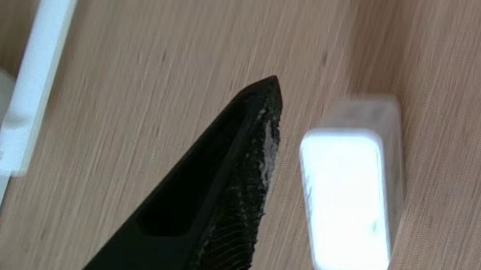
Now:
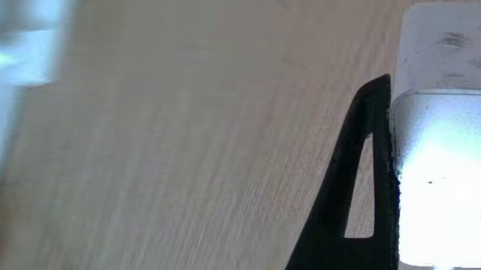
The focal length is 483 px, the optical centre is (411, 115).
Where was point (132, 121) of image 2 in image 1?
[102, 204]
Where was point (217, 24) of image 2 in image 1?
[177, 110]
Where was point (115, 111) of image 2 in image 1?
[88, 196]
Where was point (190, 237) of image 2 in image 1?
out of view
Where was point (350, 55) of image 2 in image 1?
[293, 128]
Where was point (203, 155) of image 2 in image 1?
hidden
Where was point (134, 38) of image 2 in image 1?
[106, 129]
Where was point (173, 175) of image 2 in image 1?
hidden
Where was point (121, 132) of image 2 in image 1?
[92, 216]
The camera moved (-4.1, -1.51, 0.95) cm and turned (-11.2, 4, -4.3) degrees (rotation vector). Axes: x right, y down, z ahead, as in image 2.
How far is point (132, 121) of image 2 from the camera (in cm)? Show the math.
In image 1: (102, 204)
Lens distortion: small
With the camera's turn undone = (102, 204) rotated by (11.2, -4, 4.3) degrees = (54, 85)
Disparity in x = 54 − 132 = -78 px
Pixels from centre = 54 − 411 = -357 px
Depth = (focal length × move right − pixels from centre × move ahead) ÷ disparity = (483 × (-4.1) − (-357) × 0.95) ÷ (-78) = (-1980.3 − (-339.15)) ÷ (-78) = -1641.15 ÷ (-78) = 21.0 cm
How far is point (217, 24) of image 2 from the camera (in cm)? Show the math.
In image 1: (177, 110)
Lens distortion: small
With the camera's turn undone = (177, 110) rotated by (11.2, -4, 4.3) degrees = (132, -8)
Disparity in x = 132 − 217 = -85 px
Pixels from centre = 132 − 411 = -279 px
Depth = (focal length × move right − pixels from centre × move ahead) ÷ disparity = (483 × (-4.1) − (-279) × 0.95) ÷ (-85) = (-1980.3 − (-265.05)) ÷ (-85) = -1715.25 ÷ (-85) = 20.2 cm
